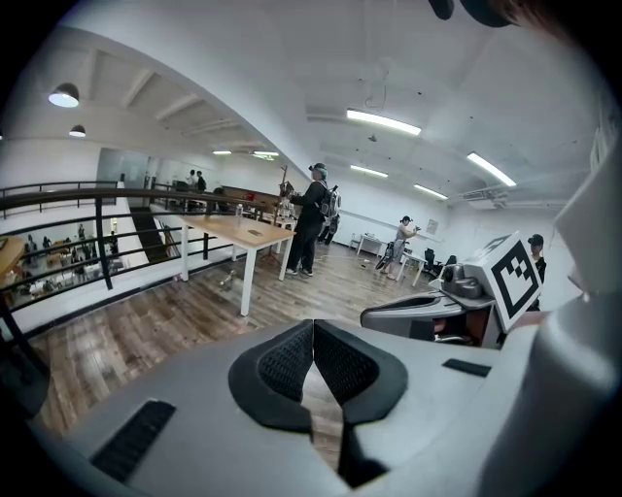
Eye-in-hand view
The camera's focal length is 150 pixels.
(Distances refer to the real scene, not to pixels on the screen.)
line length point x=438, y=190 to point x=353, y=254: 4.11m
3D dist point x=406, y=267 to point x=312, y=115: 5.53m
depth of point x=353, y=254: 5.06m
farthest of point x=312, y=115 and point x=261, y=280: Point x=312, y=115
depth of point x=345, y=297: 2.18m
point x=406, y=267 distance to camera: 4.77m
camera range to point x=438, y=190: 4.28m
